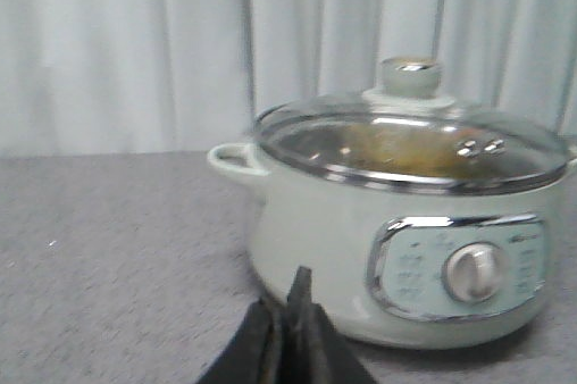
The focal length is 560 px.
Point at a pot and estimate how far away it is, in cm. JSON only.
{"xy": [406, 253], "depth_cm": 34.3}
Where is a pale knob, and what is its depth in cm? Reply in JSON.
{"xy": [410, 77], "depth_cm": 40.7}
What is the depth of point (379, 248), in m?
0.347
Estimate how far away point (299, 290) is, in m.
0.128
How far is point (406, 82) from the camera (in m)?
0.409
